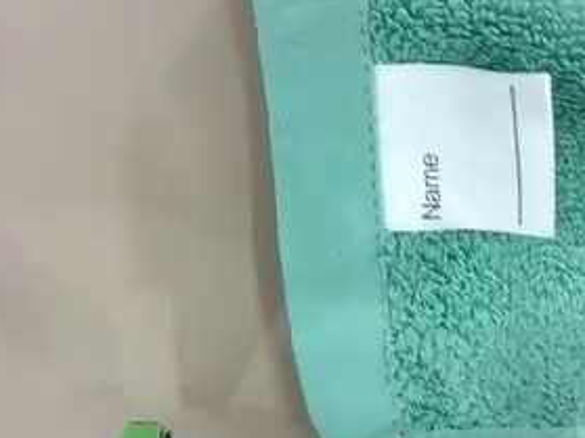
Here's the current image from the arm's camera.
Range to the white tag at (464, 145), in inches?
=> 5.2 in
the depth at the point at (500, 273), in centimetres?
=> 13.8 cm
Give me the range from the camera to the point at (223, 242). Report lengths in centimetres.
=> 14.5 cm
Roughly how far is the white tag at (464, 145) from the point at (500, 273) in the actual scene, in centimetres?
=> 2.6 cm
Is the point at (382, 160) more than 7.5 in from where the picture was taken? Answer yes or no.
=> no
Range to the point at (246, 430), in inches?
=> 6.3 in
